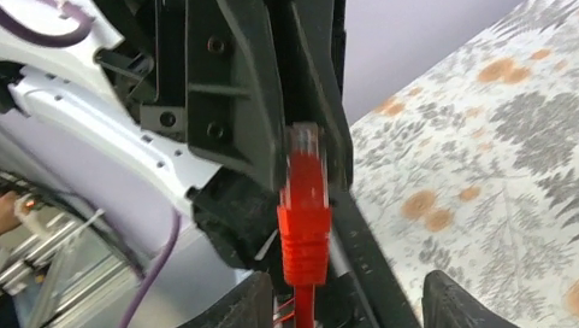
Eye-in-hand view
Is it the case that pixel (40, 129) is closer to the camera than pixel (407, 287)? Answer: no
please estimate depth for pixel (301, 69) Answer: 6.1 in
Is pixel (273, 171) or is pixel (537, 48) the farther one from the camera? Answer: pixel (537, 48)
What depth would a depth sensor at the camera report for pixel (158, 121)? Answer: 8.1 in
How far away from the viewer does pixel (442, 193) sit? Answer: 19.9 in
